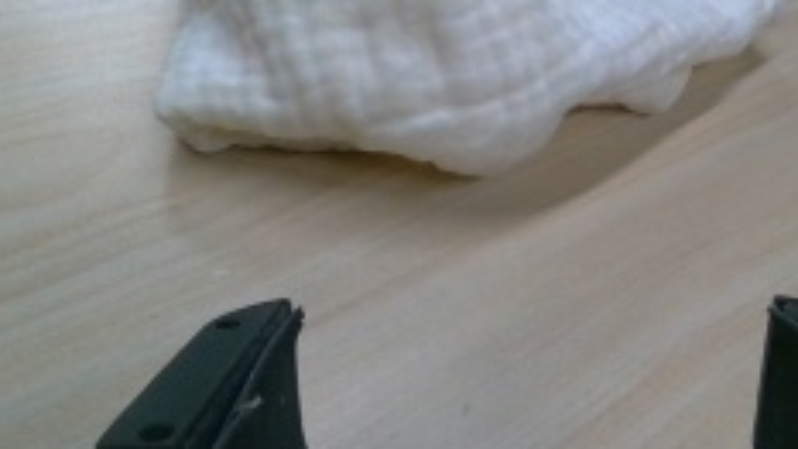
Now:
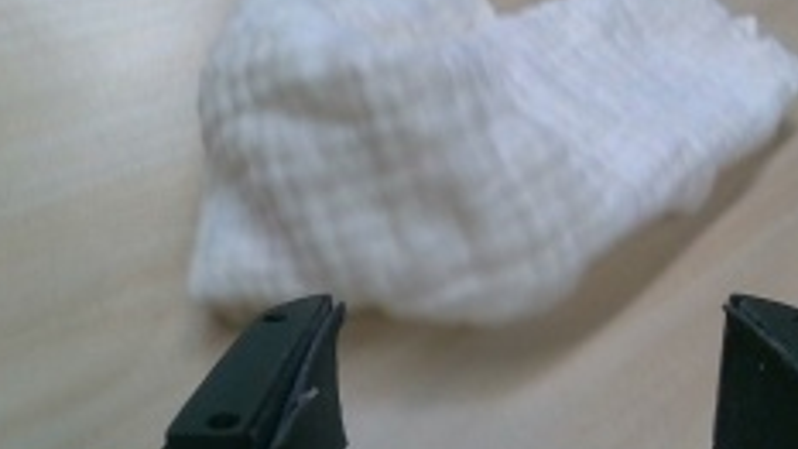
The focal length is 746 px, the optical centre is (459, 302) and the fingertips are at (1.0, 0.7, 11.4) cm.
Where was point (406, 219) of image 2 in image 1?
[382, 38]
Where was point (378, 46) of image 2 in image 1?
out of view
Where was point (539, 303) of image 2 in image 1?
[509, 144]
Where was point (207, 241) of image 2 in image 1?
[179, 57]
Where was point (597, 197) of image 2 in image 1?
[573, 47]
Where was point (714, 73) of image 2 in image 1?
out of view
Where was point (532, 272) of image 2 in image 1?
[504, 109]
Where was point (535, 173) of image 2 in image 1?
[514, 12]
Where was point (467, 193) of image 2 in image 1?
[445, 17]
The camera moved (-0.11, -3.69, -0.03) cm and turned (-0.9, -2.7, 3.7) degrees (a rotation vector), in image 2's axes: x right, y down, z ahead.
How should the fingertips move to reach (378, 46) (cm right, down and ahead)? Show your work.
Same point in image 1: out of view, so can't triangulate
Estimated depth ≈ 14.9 cm
Right of the camera = (x − centre x) × depth ÷ focal length = (378 − 459) × 14.9 ÷ 746 = -1.6 cm
Down from the camera = (y − centre y) × depth ÷ focal length = (46 − 302) × 14.9 ÷ 746 = -5.1 cm
Offset = (right, down, depth) − fingertips = (-1.6, -5.1, 14.9) − (1.0, 0.7, 11.4) = (-2.6, -5.8, 3.5) cm
Between the fingers? no
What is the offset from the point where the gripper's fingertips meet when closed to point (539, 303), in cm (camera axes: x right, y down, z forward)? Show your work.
Same point in image 1: (509, 144)
Lens distortion: small
With the camera's turn undone = (509, 144) rotated by (0.9, 2.7, -3.7) degrees = (534, 127)
Parallax in y = 127 − 303 = -176 px
Pixels from centre = 127 − 302 = -175 px
Depth = (focal length × move down − pixels from centre × move ahead) ÷ parallax = (746 × (-3.69) − (-175) × (-0.03)) ÷ (-176) = (-2752.74 − 5.25) ÷ (-176) = -2757.99 ÷ (-176) = 15.7 cm
Right of the camera = (x − centre x) × depth ÷ focal length = (539 − 459) × 15.7 ÷ 746 = 1.7 cm
Down from the camera = (y − centre y) × depth ÷ focal length = (303 − 302) × 15.7 ÷ 746 = 0.0 cm
Offset = (right, down, depth) − fingertips = (1.7, 0.0, 15.7) − (1.0, 0.7, 11.4) = (0.7, -0.7, 4.3) cm
Between the fingers? no
